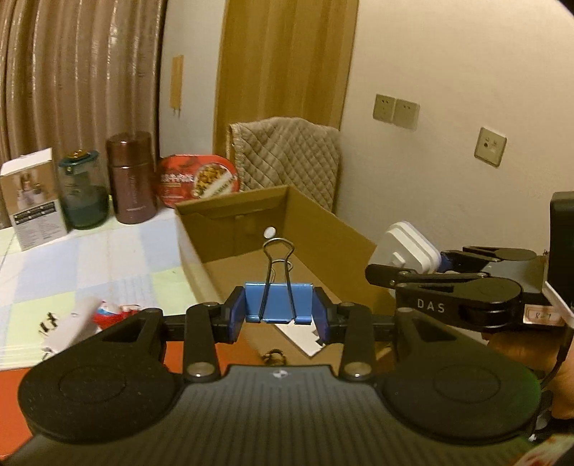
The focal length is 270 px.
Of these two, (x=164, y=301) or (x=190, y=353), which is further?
(x=164, y=301)

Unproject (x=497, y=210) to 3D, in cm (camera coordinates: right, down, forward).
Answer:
(60.9, -4.8, 56.8)

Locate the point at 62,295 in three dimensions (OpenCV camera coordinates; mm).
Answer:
(-372, 117, 335)

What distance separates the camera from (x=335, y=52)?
778mm

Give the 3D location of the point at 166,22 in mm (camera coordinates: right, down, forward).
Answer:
(-564, -1025, 954)

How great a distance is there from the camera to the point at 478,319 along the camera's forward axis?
0.378 feet

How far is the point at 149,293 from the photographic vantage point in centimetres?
39.0

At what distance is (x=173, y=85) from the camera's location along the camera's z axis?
2.917 feet

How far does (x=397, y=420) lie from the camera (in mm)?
41

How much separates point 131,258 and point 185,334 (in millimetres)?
452

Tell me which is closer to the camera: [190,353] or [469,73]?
[190,353]

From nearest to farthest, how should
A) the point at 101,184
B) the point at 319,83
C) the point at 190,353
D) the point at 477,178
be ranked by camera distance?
the point at 190,353 → the point at 101,184 → the point at 477,178 → the point at 319,83

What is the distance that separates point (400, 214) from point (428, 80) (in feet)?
1.515

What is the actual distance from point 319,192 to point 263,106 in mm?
358

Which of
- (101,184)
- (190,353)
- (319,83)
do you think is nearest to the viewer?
(190,353)

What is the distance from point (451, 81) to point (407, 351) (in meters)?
0.826

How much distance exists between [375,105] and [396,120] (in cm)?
10.1

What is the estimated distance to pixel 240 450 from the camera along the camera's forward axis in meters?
0.036

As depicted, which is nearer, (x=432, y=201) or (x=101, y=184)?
(x=101, y=184)

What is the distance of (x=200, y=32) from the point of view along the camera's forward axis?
658 mm

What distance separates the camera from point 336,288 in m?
0.435

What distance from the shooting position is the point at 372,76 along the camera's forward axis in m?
0.787

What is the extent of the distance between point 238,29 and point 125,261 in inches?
24.87
